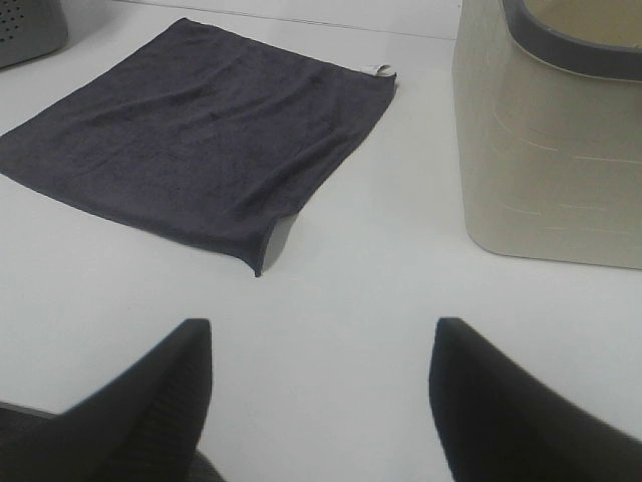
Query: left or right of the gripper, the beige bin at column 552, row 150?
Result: Right, as far as I can tell.
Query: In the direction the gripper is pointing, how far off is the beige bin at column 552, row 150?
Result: Around 22.5 centimetres to go.
